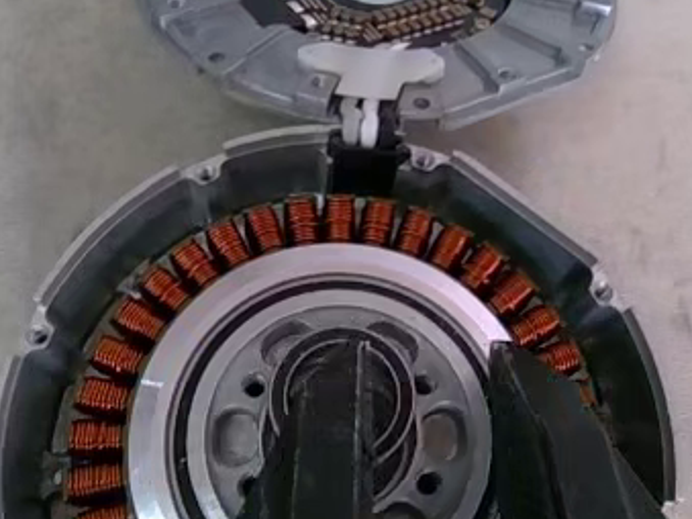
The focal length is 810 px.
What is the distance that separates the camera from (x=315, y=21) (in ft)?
0.479

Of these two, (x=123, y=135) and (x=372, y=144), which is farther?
(x=123, y=135)

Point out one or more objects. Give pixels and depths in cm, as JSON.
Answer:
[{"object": "housing", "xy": [50, 374], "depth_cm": 11.4}, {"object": "lid", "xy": [515, 15], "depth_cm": 14.6}]

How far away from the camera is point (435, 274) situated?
121mm

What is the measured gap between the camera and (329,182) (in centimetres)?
13.1

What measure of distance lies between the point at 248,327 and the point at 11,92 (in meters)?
0.077

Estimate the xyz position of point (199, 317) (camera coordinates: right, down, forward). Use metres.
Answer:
(-0.021, 0.008, 0.117)

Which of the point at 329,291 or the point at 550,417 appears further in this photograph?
the point at 329,291

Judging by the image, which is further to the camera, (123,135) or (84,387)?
(123,135)

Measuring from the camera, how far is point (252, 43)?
13.4 centimetres

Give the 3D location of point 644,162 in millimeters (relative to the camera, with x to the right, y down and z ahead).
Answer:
(59, -19, 161)

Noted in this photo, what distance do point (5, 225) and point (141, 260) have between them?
0.036 metres

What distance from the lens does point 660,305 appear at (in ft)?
0.490

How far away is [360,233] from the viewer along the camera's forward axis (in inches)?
4.99

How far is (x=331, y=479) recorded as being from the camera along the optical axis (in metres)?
0.073

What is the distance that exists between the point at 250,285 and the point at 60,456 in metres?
0.036

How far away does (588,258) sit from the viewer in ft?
0.394

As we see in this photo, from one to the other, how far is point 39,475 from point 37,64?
84 mm
